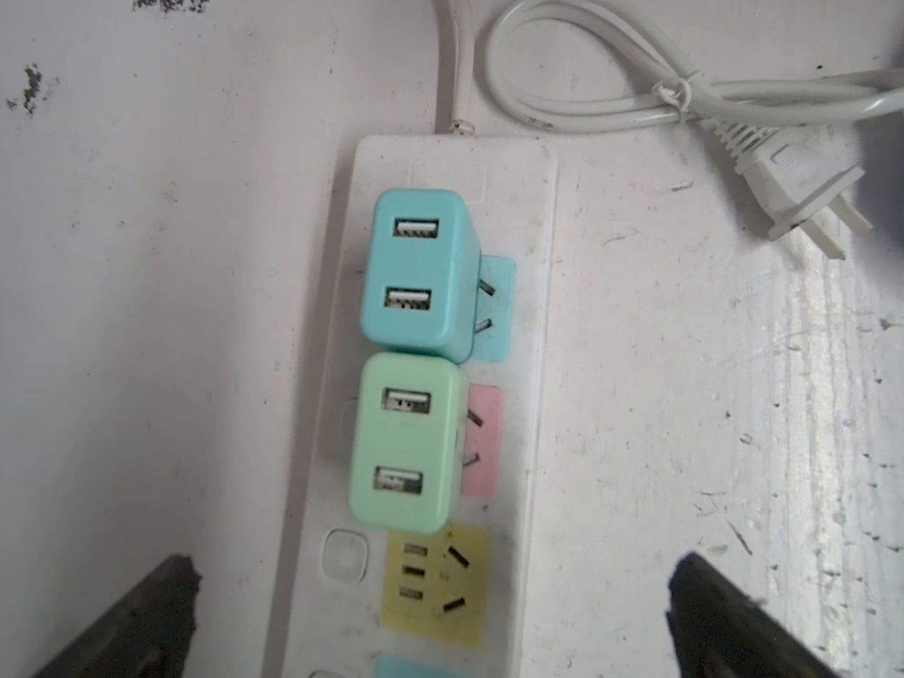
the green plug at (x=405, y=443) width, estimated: 2.8 cm
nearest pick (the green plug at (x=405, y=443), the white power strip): the green plug
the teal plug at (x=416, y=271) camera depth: 12.6 cm
